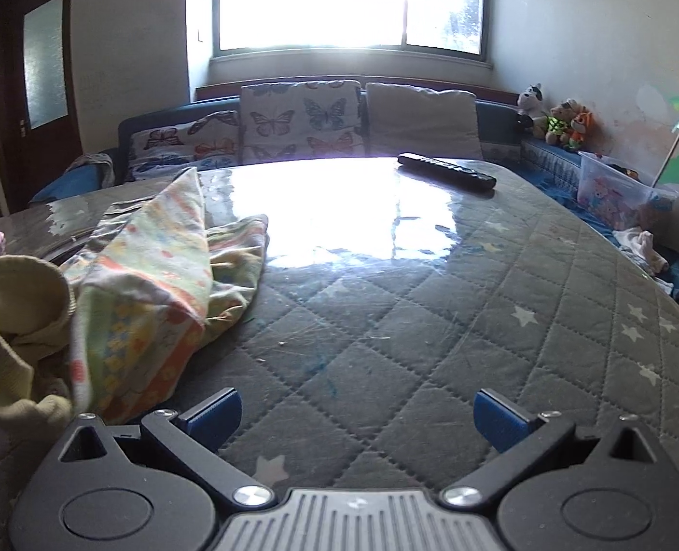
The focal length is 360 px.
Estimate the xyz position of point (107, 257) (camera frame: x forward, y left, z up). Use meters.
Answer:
(0.178, 0.135, 0.013)

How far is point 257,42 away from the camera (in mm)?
2196

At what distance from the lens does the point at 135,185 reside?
1.781 ft

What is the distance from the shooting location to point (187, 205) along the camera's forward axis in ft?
0.947

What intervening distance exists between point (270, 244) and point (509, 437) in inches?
10.92

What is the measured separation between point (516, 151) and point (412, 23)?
135.9 cm

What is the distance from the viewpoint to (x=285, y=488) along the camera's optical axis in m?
0.138

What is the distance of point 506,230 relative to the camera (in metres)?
0.366

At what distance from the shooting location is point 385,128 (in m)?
1.693

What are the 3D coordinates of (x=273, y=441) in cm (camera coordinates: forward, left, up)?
(16.1, 3.3, -8.1)

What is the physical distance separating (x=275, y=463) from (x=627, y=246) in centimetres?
134.1

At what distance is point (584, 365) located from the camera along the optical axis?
193 millimetres

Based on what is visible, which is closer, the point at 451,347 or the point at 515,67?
the point at 451,347

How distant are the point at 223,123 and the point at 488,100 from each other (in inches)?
60.29

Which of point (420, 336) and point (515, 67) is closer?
point (420, 336)

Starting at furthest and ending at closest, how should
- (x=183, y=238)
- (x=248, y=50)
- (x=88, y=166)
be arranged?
(x=248, y=50) → (x=88, y=166) → (x=183, y=238)

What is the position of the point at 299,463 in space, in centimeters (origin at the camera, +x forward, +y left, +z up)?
(15.0, 2.0, -8.7)

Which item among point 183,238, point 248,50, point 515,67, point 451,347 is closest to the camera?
point 451,347

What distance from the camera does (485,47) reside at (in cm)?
227.4

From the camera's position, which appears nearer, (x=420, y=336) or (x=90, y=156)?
(x=420, y=336)

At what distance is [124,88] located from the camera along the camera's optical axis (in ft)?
5.263

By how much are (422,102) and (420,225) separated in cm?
157.0

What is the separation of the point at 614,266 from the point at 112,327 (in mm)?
440
